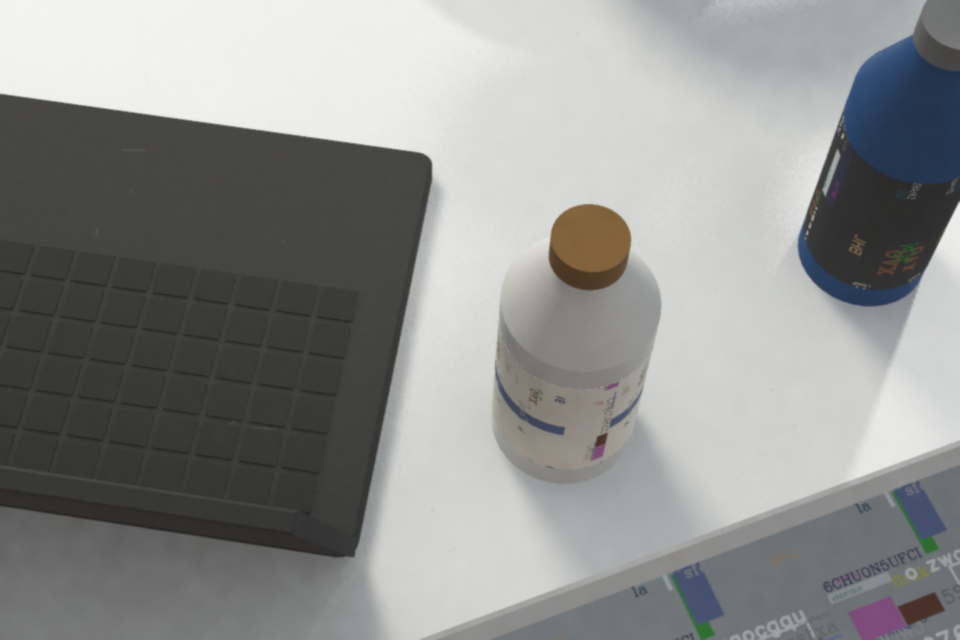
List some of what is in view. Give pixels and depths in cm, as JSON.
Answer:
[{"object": "bottle", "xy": [573, 348], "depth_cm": 63.3}]

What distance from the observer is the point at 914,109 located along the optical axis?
2.188 feet

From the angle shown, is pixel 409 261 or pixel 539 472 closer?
pixel 539 472

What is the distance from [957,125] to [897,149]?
2.5 cm

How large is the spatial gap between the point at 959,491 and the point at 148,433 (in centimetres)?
90.9

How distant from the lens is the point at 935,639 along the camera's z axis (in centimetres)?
136.4

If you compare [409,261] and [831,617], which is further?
[831,617]

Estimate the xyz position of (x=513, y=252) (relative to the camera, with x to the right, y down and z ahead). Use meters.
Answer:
(0.016, -0.032, 0.787)

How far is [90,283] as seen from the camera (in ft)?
2.484

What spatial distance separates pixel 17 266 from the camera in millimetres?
760

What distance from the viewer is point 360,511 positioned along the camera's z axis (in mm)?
706

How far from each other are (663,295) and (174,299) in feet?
0.741

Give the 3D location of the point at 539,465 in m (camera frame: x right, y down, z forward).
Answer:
(0.026, 0.063, 0.716)

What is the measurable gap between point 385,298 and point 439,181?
0.078 m

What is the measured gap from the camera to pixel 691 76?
0.843 meters

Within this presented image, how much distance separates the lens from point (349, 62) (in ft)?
2.760

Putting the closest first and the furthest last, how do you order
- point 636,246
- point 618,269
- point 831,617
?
point 618,269 < point 636,246 < point 831,617

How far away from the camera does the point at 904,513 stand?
1.419m
